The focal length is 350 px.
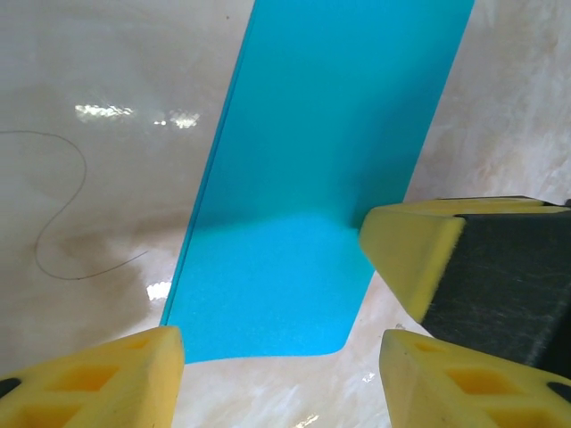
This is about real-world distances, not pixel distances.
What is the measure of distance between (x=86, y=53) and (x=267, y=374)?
0.125 m

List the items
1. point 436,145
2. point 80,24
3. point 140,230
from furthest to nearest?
point 436,145, point 140,230, point 80,24

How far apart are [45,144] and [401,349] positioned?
0.090 metres

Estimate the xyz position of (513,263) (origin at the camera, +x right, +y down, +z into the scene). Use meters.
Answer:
(0.058, 0.012, 0.087)

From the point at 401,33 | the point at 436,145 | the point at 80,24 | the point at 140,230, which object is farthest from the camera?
the point at 436,145

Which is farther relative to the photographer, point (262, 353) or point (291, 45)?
point (262, 353)

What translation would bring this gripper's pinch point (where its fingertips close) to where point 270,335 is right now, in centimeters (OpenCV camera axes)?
(-0.4, 1.1, 4.0)

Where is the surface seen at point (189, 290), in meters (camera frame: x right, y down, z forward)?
(-0.027, 0.022, 0.107)

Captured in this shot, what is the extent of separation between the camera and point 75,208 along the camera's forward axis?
8.1 centimetres

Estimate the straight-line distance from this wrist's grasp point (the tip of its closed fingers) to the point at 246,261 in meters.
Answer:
0.032

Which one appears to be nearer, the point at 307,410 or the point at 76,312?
the point at 76,312

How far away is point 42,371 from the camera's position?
6.8 centimetres

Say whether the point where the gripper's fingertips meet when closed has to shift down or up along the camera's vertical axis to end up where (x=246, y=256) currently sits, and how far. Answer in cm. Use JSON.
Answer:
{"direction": "up", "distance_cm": 2.1}

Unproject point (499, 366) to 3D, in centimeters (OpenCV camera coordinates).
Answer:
(4.4, 3.0, 7.0)

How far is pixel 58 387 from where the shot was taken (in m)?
0.066

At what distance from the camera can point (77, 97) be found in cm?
7.5

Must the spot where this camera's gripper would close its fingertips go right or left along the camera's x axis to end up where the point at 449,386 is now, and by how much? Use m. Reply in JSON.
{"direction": "right", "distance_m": 0.030}

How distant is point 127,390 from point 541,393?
0.073 metres

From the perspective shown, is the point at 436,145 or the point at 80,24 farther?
the point at 436,145

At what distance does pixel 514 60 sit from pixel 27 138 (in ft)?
0.729

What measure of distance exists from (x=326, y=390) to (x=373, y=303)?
0.048 meters

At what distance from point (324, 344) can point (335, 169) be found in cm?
8.0

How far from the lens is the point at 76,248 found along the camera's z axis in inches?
3.32

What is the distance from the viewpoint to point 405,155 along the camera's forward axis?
0.152 metres

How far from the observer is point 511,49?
0.594 feet

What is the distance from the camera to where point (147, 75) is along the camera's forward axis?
0.082m

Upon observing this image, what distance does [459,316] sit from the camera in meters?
0.095
